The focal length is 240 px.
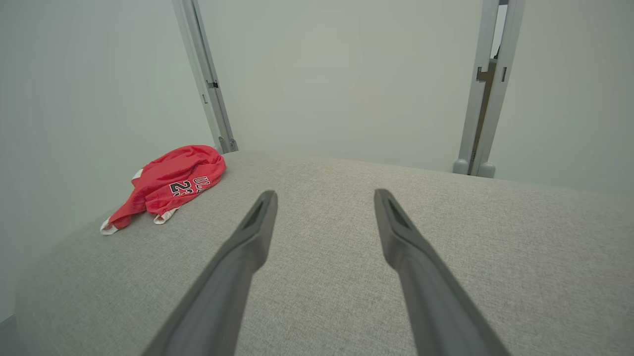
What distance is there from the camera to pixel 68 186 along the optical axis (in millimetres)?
648

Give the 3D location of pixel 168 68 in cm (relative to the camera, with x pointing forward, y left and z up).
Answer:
(84.2, 51.9, 38.0)

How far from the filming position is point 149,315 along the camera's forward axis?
25.1 centimetres

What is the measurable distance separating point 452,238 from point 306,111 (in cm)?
75.0

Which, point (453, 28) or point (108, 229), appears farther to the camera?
point (453, 28)

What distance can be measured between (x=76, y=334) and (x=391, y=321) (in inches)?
13.24

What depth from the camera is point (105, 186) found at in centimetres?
72.7

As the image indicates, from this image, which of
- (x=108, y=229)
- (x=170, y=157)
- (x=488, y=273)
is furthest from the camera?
(x=170, y=157)

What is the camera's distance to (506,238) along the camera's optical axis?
27.1 cm

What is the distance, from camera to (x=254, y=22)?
0.868 metres

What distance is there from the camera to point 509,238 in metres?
0.270

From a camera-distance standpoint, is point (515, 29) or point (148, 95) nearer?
point (515, 29)

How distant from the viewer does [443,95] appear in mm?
693

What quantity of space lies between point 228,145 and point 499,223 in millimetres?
1130

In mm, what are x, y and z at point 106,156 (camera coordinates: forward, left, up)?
(719, 634, 61)

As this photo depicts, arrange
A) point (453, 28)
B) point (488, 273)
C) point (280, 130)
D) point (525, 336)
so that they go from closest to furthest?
point (525, 336) < point (488, 273) < point (453, 28) < point (280, 130)

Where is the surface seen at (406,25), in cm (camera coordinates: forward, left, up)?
(66.2, -24.4, 41.5)

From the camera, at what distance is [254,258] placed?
0.271 feet

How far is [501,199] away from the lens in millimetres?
340

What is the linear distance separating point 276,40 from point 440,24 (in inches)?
20.72

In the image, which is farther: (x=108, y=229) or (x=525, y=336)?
(x=108, y=229)

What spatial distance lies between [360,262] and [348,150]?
684mm

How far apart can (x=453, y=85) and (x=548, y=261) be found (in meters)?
0.569
